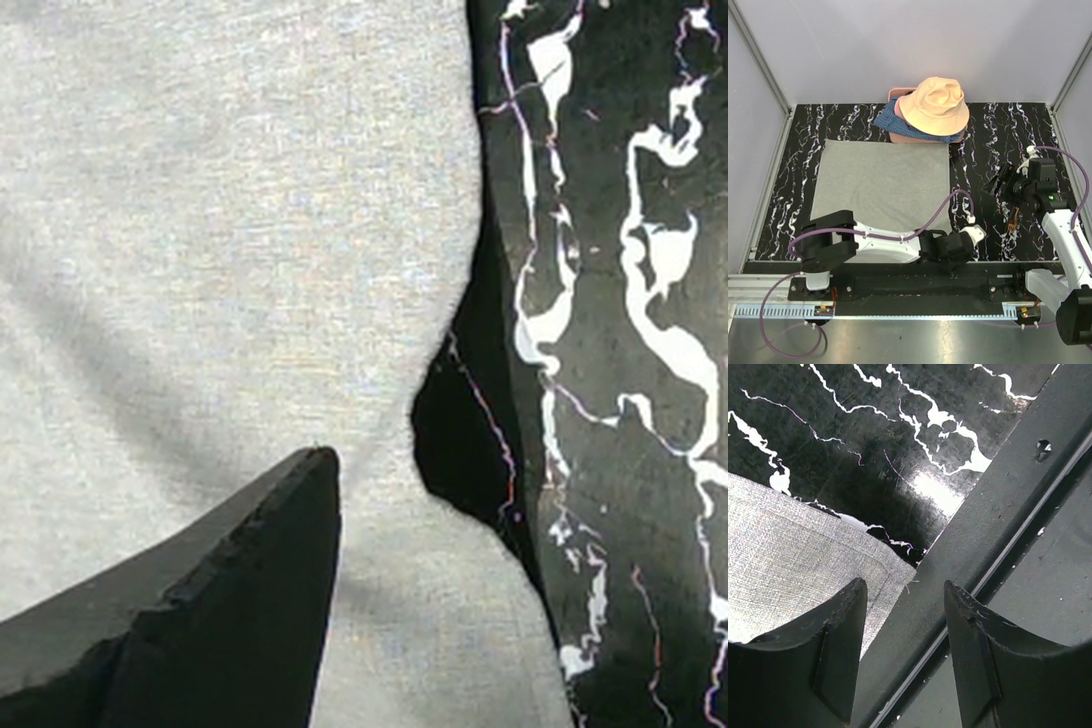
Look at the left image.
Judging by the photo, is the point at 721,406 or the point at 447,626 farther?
the point at 447,626

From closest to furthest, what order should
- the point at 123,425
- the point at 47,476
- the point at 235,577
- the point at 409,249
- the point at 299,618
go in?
the point at 235,577 → the point at 299,618 → the point at 409,249 → the point at 123,425 → the point at 47,476

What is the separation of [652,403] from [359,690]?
0.508 feet

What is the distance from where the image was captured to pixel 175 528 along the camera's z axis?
1.464 ft

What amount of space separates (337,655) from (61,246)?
0.204 m

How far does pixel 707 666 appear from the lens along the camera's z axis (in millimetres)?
292

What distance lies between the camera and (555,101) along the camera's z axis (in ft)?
0.958

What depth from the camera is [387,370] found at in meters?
0.353

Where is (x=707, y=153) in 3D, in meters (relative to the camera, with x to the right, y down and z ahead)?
(0.087, -0.054, 0.264)

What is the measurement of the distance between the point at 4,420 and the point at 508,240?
0.972ft

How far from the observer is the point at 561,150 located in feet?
0.963

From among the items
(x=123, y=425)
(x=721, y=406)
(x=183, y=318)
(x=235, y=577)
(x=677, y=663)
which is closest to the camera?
(x=235, y=577)

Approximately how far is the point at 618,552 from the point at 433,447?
71 mm

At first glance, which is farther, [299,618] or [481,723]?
[481,723]

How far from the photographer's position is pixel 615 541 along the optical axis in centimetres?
30.5

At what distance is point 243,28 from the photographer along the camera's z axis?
0.369 m

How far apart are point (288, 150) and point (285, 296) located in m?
0.050

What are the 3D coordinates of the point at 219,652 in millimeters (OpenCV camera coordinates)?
(-13, 26, 103)

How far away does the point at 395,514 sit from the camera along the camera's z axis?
361 mm

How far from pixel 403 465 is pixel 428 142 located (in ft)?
0.342

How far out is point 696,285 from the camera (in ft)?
0.894

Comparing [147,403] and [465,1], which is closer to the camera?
[465,1]

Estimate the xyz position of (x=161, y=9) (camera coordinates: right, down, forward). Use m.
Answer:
(-0.070, -0.125, 0.396)
